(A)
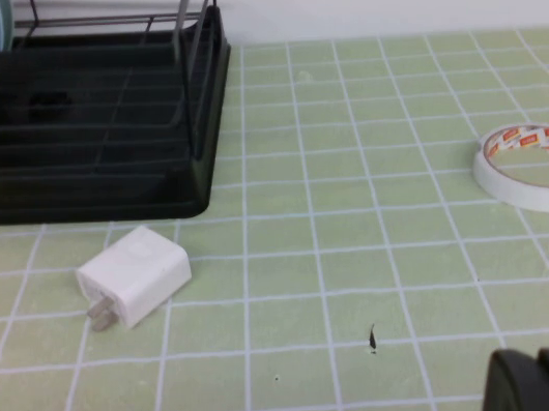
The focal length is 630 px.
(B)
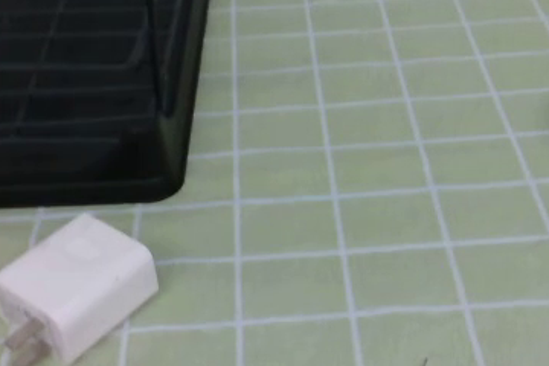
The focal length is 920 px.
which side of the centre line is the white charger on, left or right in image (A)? Left
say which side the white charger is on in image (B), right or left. Left
